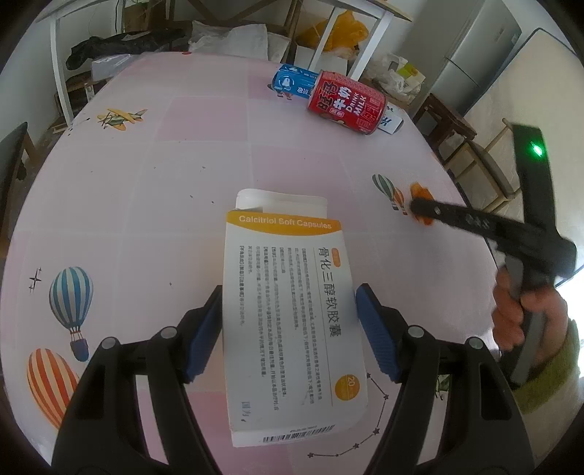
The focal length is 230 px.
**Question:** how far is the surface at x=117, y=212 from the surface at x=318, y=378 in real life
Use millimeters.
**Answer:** ~168 mm

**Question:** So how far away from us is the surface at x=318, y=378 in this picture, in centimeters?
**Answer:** Roughly 9.0 cm from the viewpoint.

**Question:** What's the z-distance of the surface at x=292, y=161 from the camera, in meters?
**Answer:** The surface at x=292, y=161 sits about 0.203 m away.

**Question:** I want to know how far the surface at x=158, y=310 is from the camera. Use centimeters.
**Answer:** The depth is 10.8 cm.

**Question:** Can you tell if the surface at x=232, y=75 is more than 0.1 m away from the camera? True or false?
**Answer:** True.

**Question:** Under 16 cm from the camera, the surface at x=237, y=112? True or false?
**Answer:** False.

